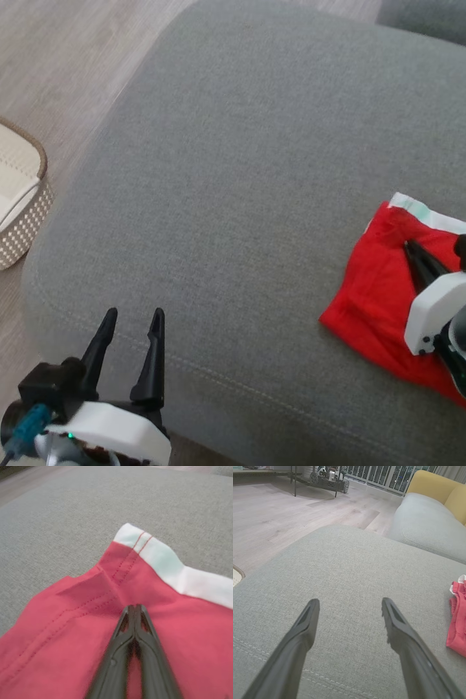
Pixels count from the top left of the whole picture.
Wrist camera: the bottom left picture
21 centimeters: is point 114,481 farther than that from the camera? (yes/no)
Yes.
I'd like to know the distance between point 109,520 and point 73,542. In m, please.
0.048 meters.
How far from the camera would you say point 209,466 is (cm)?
107.6 centimeters.
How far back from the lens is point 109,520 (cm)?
20.1 centimeters.
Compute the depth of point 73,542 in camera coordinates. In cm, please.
18.9 centimeters.
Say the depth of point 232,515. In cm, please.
15.6 centimeters.
